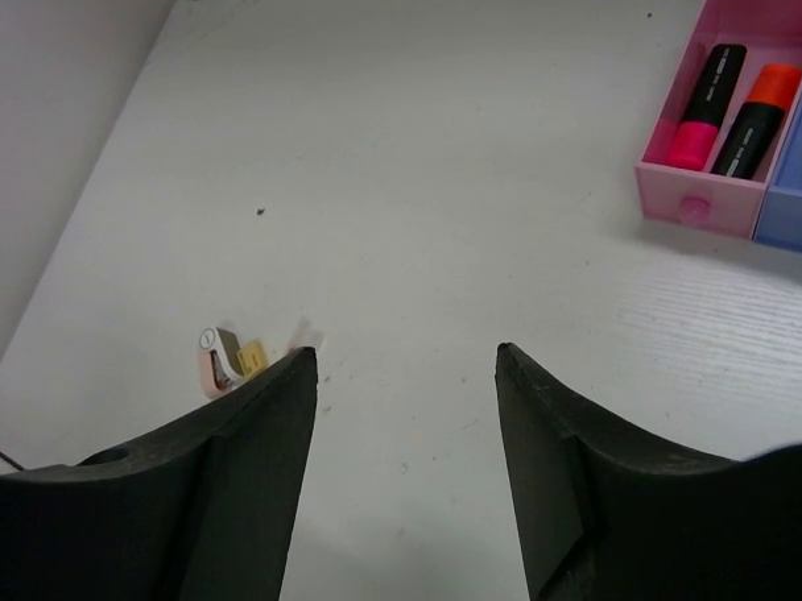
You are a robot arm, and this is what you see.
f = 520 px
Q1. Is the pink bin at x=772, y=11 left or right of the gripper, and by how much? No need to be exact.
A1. Right: 25 centimetres.

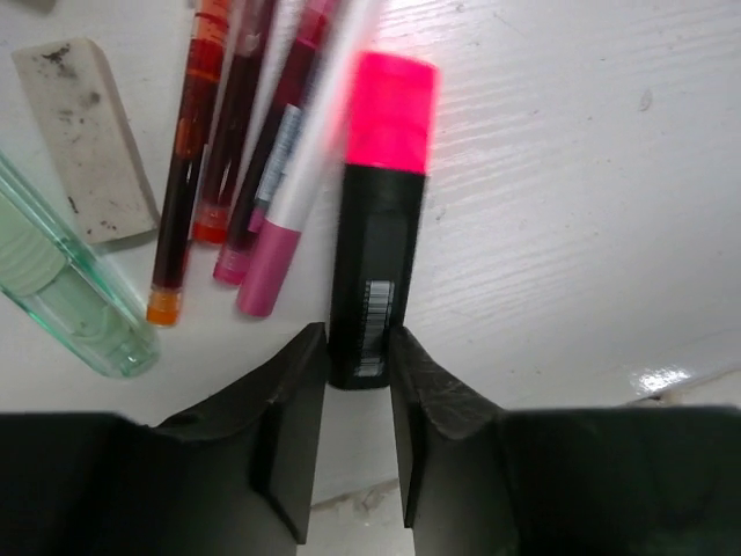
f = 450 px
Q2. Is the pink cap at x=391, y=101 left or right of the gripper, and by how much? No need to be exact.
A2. Right: 1 centimetre.

